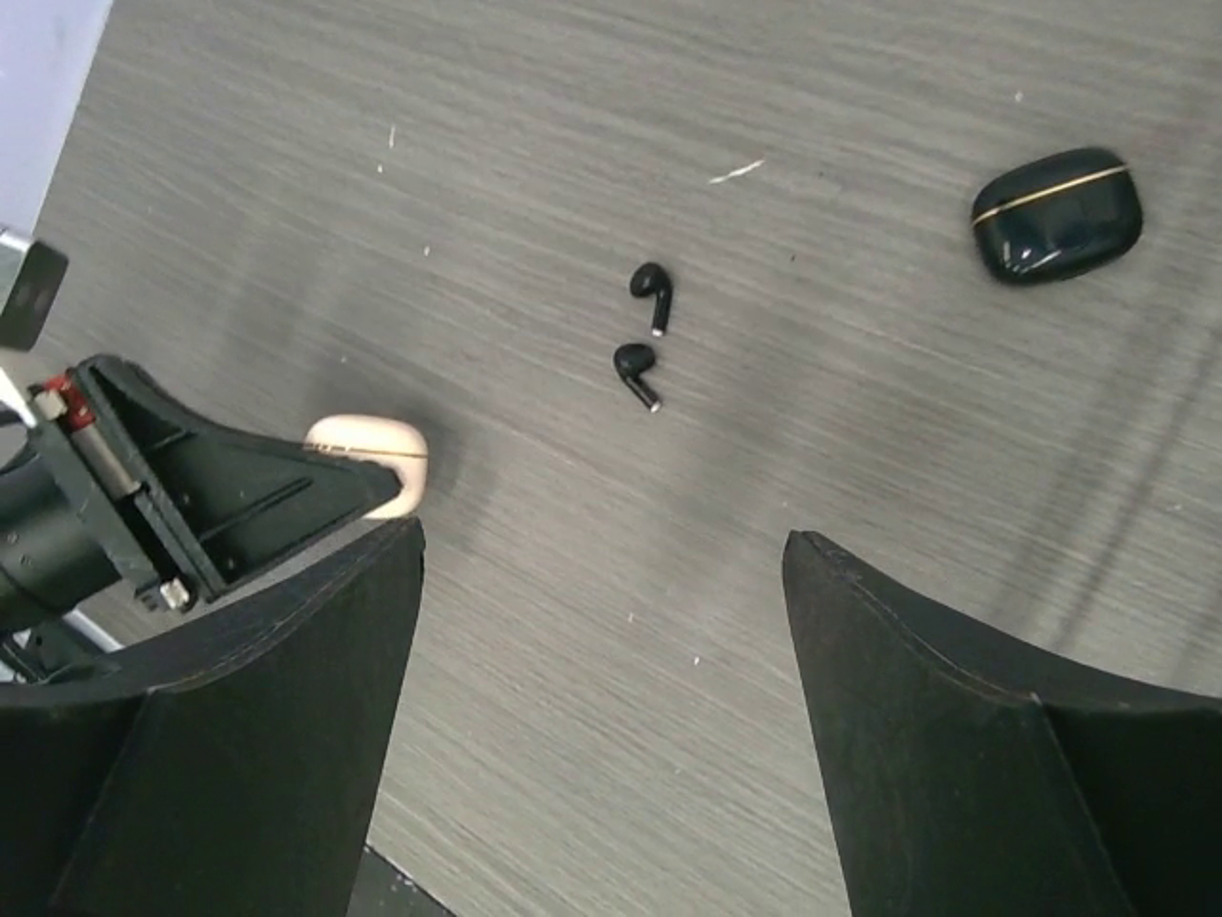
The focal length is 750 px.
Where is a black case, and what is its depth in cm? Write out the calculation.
Pixel: (1058, 218)
Edges: (1038, 160), (1076, 274)
Apparent size = √((1076 − 1038)² + (274 − 160)²) = 120 px
True size ≈ 4.4 cm
Depth = focal length × true size / apparent size = 750 × 4.4 / 120 = 27.5 cm
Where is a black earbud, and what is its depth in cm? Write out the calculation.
Pixel: (634, 358)
Edges: (633, 343), (639, 400)
Apparent size = √((639 − 633)² + (400 − 343)²) = 57 px
True size ≈ 2.5 cm
Depth = focal length × true size / apparent size = 750 × 2.5 / 57 = 32.9 cm
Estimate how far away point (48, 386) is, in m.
0.266
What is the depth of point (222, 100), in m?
0.430
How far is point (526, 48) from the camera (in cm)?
36.4
